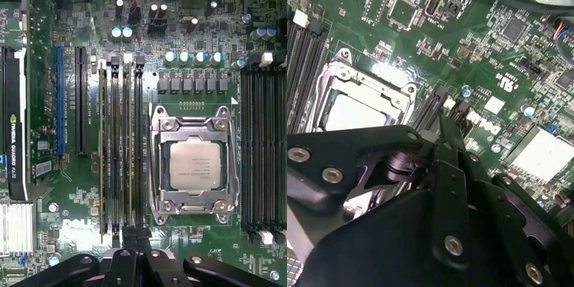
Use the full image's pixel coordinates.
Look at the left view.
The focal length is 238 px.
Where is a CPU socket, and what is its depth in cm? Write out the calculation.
Location: (193, 161)
Edges: (193, 117), (193, 213)
Size in pixels = 213 − 117 = 96 px
Actual size ≈ 8.2 cm
Distance = focal length × actual size / size in pixels = 238 × 8.2 / 96 = 20.3 cm
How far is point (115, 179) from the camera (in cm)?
20.3
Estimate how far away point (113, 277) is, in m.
0.09
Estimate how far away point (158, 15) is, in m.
0.20
